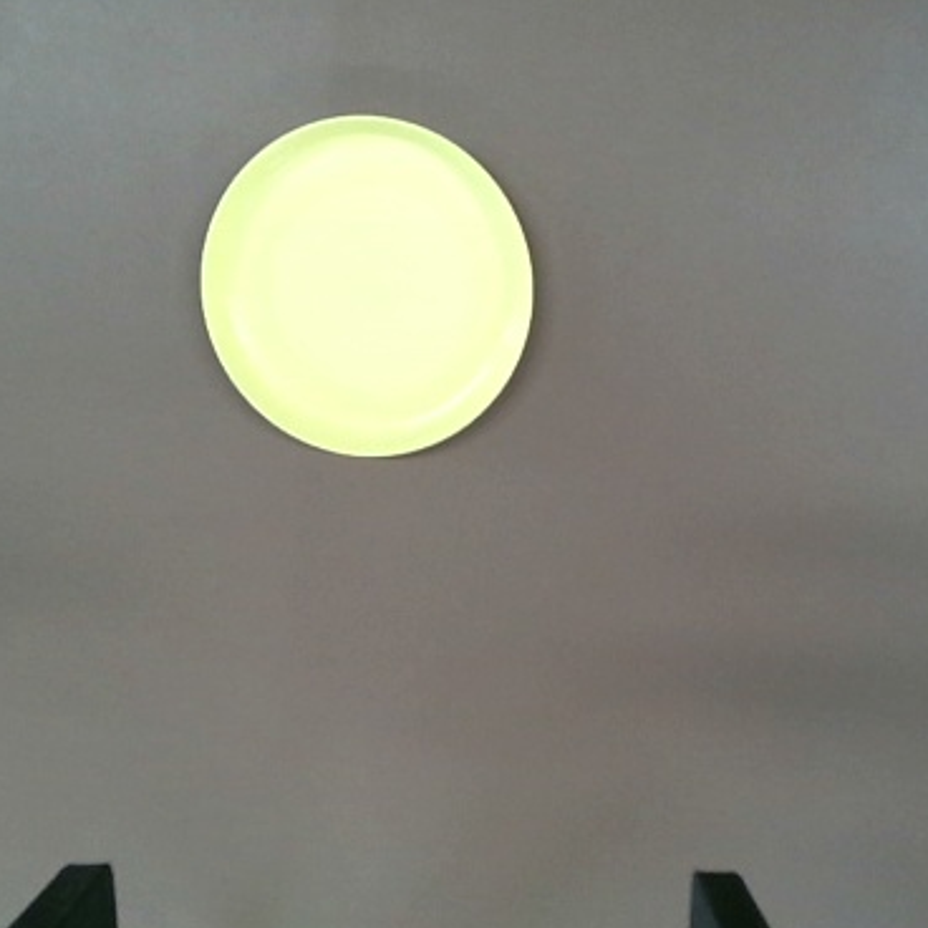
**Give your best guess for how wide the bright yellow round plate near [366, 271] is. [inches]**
About 7.2 inches across.

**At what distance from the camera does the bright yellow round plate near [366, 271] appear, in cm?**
Maybe 55.3 centimeters.

